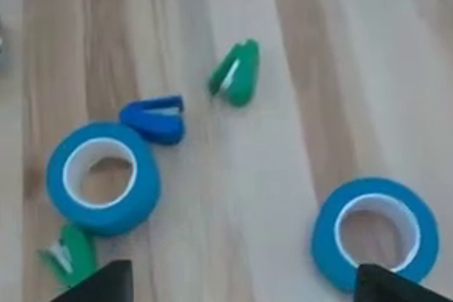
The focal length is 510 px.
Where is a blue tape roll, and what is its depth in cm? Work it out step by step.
Pixel: (99, 140)
Edges: (65, 139), (144, 218)
Size in the image = sqrt((144 - 65)^2 + (218 - 139)^2) = 112 px
True size ≈ 6.5 cm
Depth = focal length * true size / size in the image = 510 * 6.5 / 112 = 29.6 cm
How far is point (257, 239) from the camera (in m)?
0.290
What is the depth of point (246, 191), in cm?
30.0
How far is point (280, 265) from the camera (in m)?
0.283
